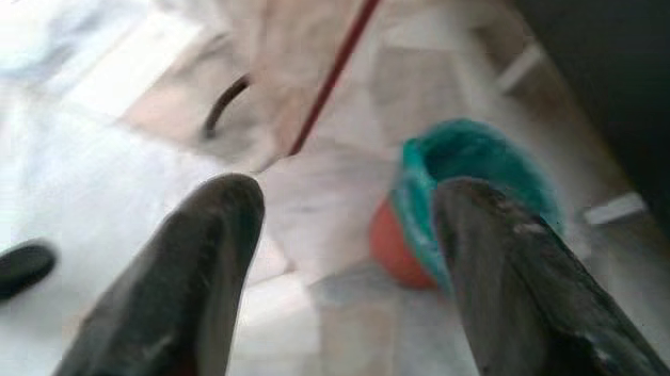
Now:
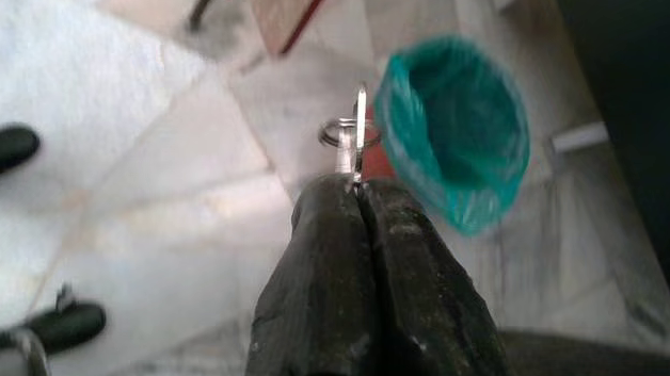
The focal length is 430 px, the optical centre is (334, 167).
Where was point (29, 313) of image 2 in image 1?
out of view
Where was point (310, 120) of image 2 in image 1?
[328, 216]
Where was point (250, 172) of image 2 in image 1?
[269, 274]
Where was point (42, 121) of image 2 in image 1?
[60, 238]
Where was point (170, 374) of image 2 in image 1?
out of view
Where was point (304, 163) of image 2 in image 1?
[324, 260]
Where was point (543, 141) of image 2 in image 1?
[574, 216]
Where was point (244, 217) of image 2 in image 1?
[265, 325]
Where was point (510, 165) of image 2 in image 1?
hidden
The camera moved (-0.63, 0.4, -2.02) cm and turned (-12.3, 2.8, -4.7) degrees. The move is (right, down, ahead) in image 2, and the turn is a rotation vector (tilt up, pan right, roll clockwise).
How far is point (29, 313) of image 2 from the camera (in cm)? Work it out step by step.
In image 1: out of view, so can't triangulate
Estimated depth ~ 67.5 cm
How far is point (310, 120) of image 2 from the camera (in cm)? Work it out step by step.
In image 1: (328, 216)
Lens distortion: small
Corrected for the turn = (328, 216) rotated by (12.3, -2.8, 4.7) degrees = (307, 122)
Disparity in x = 307 - 310 = -3 px, too small to triangulate
Estimated depth ~ 90.1 cm
